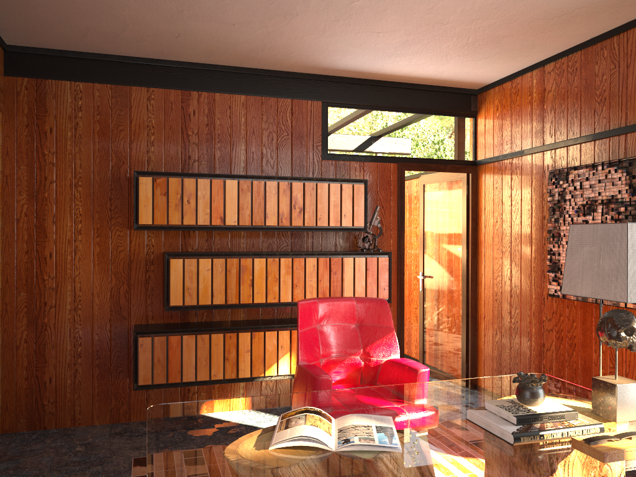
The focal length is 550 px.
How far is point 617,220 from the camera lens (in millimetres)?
3244

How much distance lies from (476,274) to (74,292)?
125 inches

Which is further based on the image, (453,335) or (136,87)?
(453,335)

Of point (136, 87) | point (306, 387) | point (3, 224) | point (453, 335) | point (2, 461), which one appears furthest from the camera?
point (453, 335)

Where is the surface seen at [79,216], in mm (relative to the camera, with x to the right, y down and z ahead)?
(-1645, -152, 3793)

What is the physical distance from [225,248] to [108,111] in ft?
4.14

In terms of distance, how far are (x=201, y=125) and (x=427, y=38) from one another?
170 centimetres

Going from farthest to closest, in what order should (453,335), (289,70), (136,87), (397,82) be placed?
(453,335) > (397,82) > (289,70) > (136,87)

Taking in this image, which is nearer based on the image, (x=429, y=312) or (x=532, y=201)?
(x=532, y=201)

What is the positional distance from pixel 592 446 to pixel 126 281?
10.2 ft

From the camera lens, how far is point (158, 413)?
2.11m

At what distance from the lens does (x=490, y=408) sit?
2018 mm

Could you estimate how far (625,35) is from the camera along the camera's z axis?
3.26 metres

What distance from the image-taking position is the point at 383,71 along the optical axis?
165 inches

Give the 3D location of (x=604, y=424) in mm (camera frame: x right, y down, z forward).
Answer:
(1040, 676, 2002)

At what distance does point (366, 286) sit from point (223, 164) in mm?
1393

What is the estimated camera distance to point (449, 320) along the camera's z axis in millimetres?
4966

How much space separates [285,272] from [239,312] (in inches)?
20.7

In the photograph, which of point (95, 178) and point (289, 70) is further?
point (289, 70)

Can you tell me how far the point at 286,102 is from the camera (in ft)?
13.9

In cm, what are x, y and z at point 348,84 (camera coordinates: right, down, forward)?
(24, -123, 437)

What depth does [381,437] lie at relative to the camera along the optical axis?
181 cm

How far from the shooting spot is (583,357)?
3568mm
